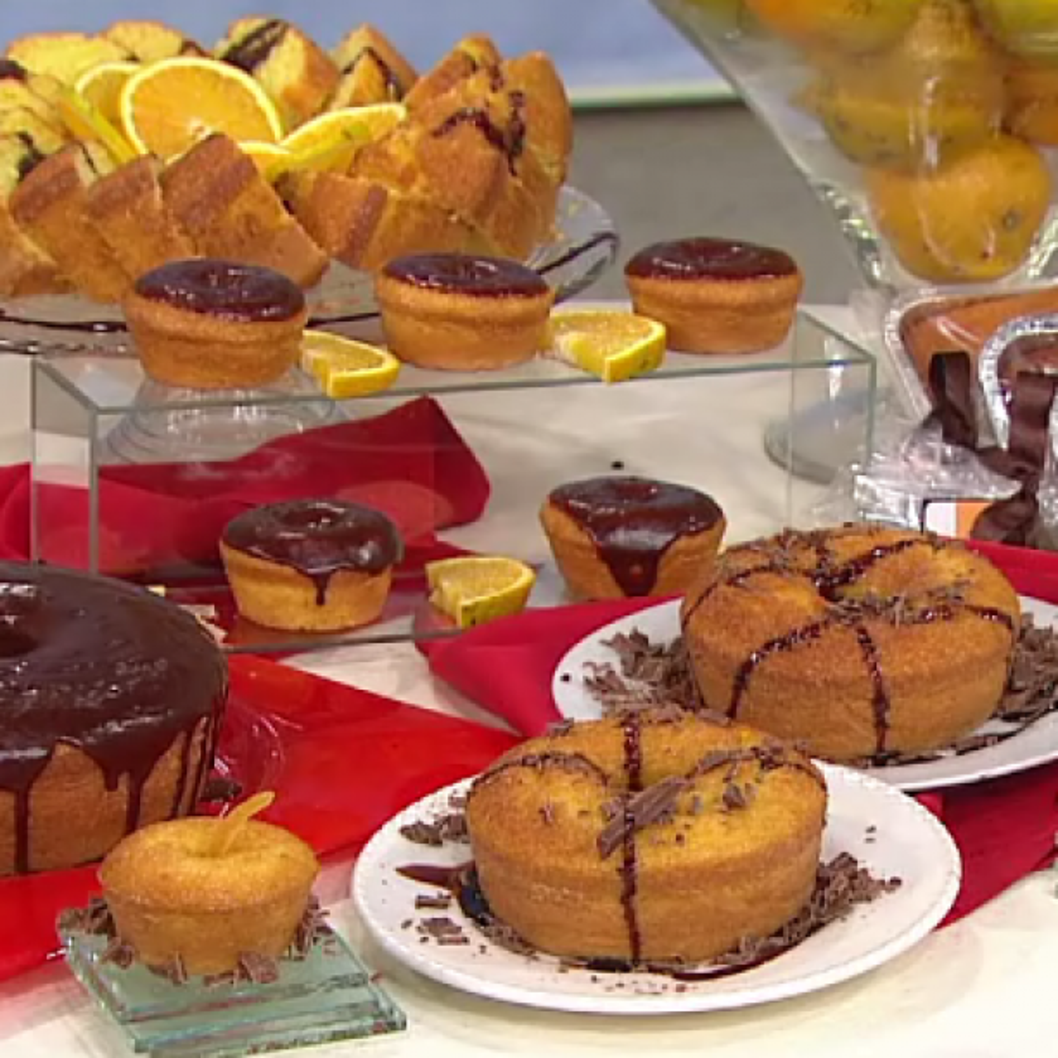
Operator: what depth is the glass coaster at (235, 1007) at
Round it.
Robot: Approximately 1.4 meters
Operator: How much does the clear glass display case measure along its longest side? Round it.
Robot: Approximately 0.4 meters
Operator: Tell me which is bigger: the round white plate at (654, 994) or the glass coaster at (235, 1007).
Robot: The round white plate
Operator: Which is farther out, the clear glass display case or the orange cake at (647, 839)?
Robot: The clear glass display case
